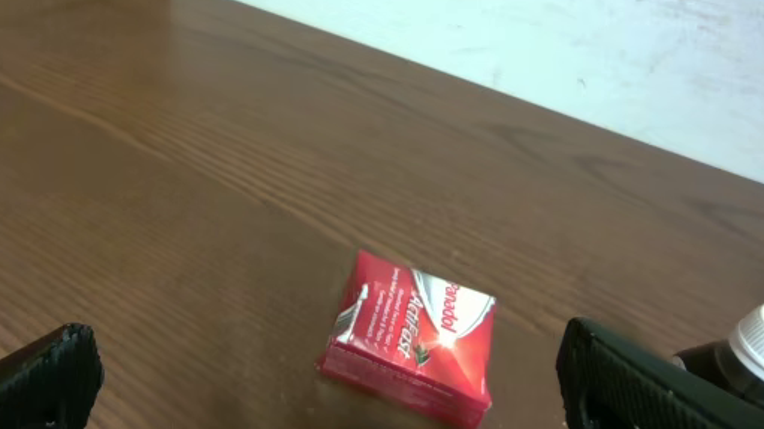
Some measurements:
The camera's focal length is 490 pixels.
The side of the image the white cap at (760, 338) must move toward to reach the red box at (408, 347) is the left.
Moving the dark bottle over to the red box at (408, 347) requires a horizontal shift in the frame to the left.
